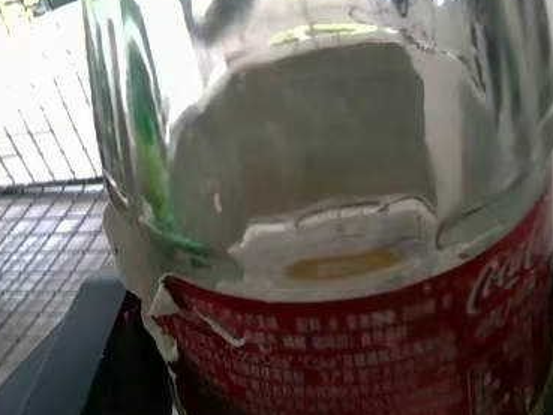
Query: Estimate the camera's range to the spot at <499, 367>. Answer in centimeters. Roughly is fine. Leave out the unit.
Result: 6
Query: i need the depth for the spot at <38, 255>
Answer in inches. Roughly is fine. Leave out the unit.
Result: 11
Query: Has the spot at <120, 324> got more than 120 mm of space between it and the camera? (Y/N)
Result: N
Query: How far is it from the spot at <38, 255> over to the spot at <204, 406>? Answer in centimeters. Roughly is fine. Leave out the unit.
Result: 23
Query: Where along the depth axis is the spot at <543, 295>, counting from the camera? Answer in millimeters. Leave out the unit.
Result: 67
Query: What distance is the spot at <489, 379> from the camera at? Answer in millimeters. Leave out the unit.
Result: 63
